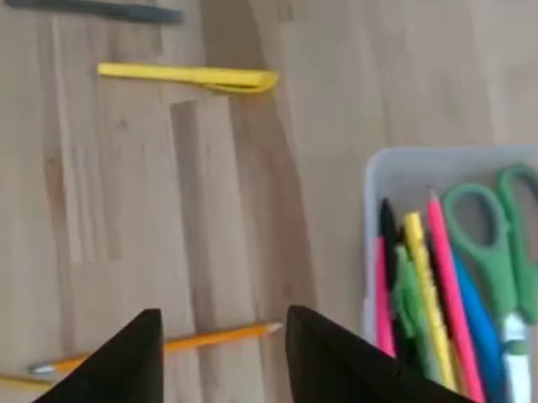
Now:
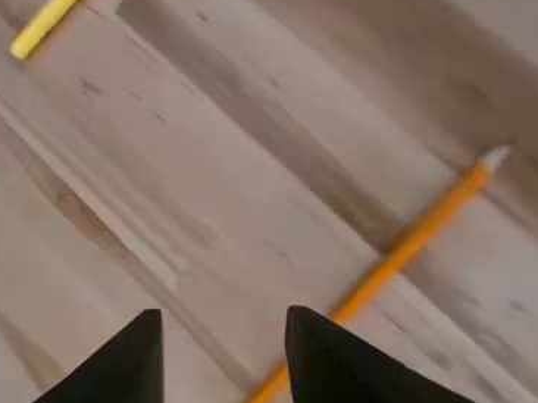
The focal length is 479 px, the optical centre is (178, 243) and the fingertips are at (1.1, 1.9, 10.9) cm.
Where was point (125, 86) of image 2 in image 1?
[142, 142]
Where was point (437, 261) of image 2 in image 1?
[217, 355]
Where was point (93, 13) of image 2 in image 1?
[158, 93]
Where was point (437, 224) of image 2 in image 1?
[230, 337]
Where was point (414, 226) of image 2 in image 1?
[219, 331]
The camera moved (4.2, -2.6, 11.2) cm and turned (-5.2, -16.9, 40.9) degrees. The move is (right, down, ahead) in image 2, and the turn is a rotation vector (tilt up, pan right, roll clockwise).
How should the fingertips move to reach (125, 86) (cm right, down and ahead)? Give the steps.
Same point in image 1: (142, 142)
Lens distortion: small
Corrected for the turn = (142, 142) rotated by (5.2, 16.9, -40.9) degrees = (199, 100)
Shift in x = 199 - 125 = 74 px
Pixels from centre = 199 - 178 = 21 px
Depth = (focal length · move right - pixels from centre · move ahead) / shift = (479 · 4.2 - 21 · 11.2) / 74 = (2011.8 - 235.2) / 74 = 1776.6 / 74 = 24.0 cm
Right of the camera = (x - centre x) · depth / focal length = (125 - 178) · 24.0 / 479 = -2.7 cm
Down from the camera = (y - centre y) · depth / focal length = (86 - 243) · 24.0 / 479 = -7.9 cm
Offset = (right, down, depth) - fingertips = (-2.7, -7.9, 24.0) - (1.1, 1.9, 10.9) = (-3.8, -9.8, 13.1) cm
Between the fingers? no
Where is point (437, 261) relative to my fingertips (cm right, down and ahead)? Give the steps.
Same point in image 1: (217, 355)
Lens distortion: small
Corrected for the turn = (217, 355) rotated by (5.2, 16.9, -40.9) degrees = (409, 213)
Shift in y = 213 - 261 = -48 px
Pixels from centre = 213 - 243 = -30 px
Depth = (focal length · move down - pixels from centre · move ahead) / shift = (479 · (-2.6) - (-30) · 11.2) / (-48) = (-1245.4 - (-336)) / (-48) = -909.4 / (-48) = 18.9 cm
Right of the camera = (x - centre x) · depth / focal length = (437 - 178) · 18.9 / 479 = 10.2 cm
Down from the camera = (y - centre y) · depth / focal length = (261 - 243) · 18.9 / 479 = 0.7 cm
Offset = (right, down, depth) - fingertips = (10.2, 0.7, 18.9) - (1.1, 1.9, 10.9) = (9.1, -1.2, 8.0) cm
Between the fingers? no
